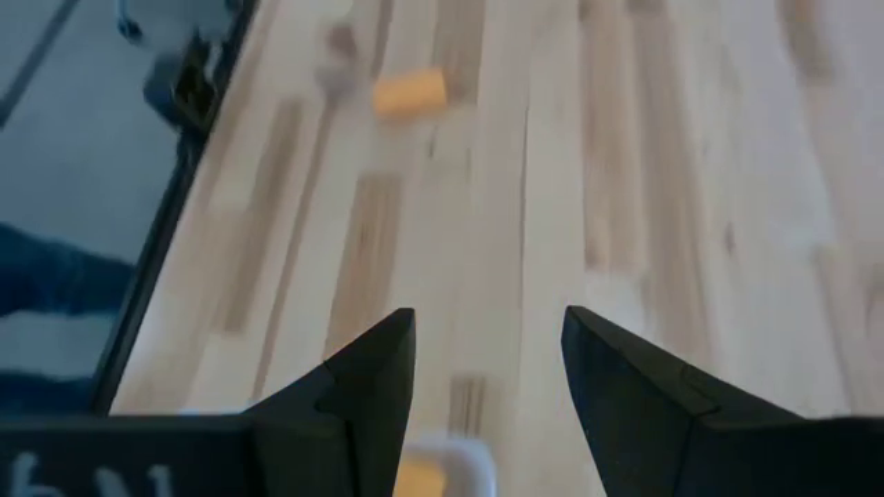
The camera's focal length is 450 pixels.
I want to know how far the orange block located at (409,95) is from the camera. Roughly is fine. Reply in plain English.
15 inches from the camera.
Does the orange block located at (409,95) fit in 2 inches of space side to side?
yep
